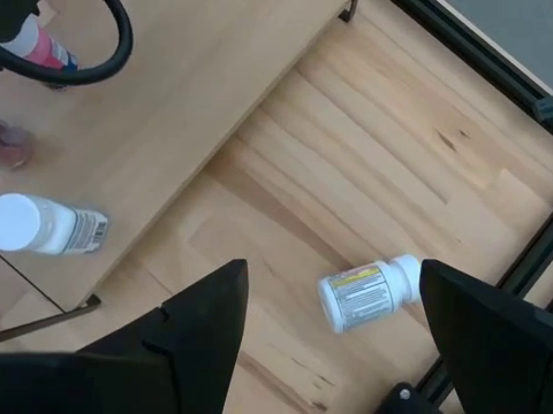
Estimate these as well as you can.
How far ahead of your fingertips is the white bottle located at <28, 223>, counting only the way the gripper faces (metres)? 0.134 m
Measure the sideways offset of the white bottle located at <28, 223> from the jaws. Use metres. Left: 0.195 m
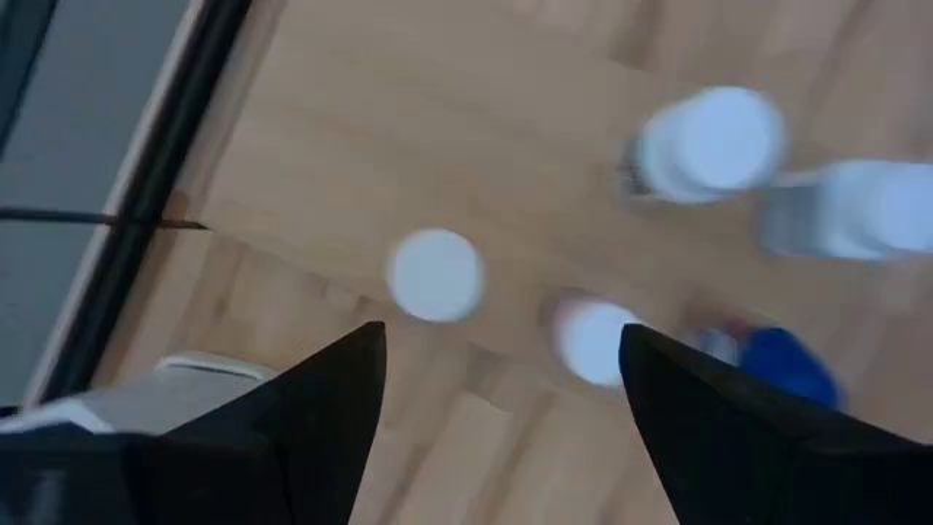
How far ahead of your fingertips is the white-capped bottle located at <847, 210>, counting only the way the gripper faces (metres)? 0.121 m
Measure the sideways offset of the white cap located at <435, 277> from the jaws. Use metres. Left: 0.027 m
